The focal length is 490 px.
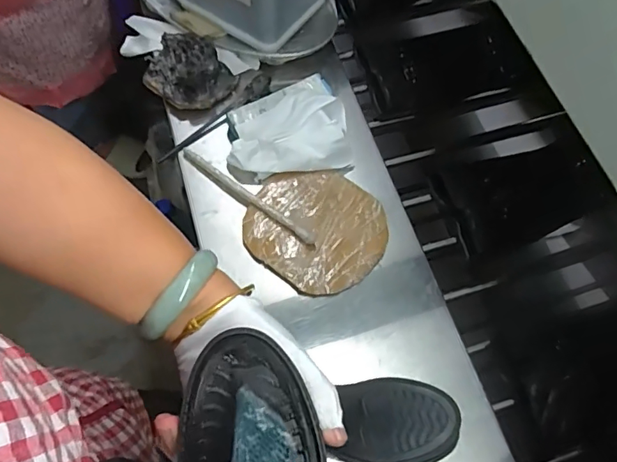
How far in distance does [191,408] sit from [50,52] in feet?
3.047

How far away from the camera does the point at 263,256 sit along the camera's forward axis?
546mm

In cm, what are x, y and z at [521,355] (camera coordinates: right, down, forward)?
(22.4, 13.1, 52.1)

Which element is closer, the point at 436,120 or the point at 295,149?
the point at 295,149

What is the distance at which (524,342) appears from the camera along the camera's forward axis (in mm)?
529

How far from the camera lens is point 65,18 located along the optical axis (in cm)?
89.1

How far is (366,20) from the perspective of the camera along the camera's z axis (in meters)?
0.731

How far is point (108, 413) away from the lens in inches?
17.17

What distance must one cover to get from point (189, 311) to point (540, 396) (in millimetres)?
384

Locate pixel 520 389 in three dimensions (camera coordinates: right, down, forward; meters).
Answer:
(0.220, 0.164, 0.513)

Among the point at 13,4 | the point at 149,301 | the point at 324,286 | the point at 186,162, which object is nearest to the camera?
the point at 149,301

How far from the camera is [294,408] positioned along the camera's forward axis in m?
0.280

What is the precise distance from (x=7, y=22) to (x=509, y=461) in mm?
1002

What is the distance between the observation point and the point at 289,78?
0.680 meters

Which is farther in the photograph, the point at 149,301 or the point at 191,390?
the point at 149,301

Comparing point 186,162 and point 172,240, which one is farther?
point 186,162

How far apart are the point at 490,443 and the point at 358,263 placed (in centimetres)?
22.1

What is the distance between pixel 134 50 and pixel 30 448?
0.614m

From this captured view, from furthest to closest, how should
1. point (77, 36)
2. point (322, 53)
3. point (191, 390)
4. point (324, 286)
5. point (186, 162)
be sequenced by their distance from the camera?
point (77, 36) → point (322, 53) → point (186, 162) → point (324, 286) → point (191, 390)

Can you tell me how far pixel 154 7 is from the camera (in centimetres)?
67.4

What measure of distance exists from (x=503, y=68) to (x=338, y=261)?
380 millimetres

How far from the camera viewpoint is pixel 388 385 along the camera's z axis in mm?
482

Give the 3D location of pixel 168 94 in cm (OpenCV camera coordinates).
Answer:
(-17.7, -17.4, 62.9)
